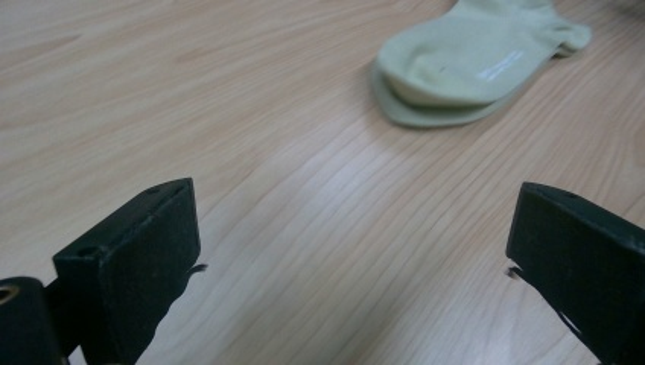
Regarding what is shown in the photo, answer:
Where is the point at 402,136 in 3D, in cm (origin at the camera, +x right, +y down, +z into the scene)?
(4.4, -2.6, 18.1)

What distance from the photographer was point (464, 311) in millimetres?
132

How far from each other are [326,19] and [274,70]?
0.226ft

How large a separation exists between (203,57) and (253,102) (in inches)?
2.00

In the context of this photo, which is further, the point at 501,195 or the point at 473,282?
the point at 501,195

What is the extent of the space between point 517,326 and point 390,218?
0.07 m

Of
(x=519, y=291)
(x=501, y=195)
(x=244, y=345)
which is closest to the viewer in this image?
(x=244, y=345)

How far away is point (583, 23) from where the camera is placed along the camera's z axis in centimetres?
26.9

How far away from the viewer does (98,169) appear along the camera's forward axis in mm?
152

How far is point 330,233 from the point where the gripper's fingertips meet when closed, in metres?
0.04

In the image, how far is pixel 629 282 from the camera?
61 mm

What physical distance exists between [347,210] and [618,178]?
0.502ft

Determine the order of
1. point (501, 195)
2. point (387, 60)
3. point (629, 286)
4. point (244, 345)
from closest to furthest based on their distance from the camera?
point (629, 286)
point (244, 345)
point (501, 195)
point (387, 60)

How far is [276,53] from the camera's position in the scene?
20.9cm

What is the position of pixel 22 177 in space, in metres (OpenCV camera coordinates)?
(-0.135, -0.003, 0.147)

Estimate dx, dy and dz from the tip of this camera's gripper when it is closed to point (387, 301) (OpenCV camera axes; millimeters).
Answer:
(16, 40, 18)

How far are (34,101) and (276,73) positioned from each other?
12.8 cm

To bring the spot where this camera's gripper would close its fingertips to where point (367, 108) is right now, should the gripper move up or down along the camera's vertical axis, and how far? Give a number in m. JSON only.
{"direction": "up", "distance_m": 0.050}

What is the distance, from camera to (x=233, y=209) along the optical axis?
0.484 feet

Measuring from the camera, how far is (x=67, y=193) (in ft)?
0.47

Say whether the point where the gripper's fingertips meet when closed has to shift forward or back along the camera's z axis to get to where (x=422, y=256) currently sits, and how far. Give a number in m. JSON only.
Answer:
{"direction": "forward", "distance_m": 0.030}

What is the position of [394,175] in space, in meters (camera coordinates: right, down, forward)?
(0.036, -0.004, 0.166)

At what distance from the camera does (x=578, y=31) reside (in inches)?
9.47

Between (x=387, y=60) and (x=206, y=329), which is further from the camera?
(x=387, y=60)

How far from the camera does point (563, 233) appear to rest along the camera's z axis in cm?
7.4

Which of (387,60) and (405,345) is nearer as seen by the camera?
(405,345)

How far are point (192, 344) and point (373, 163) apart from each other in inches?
4.39
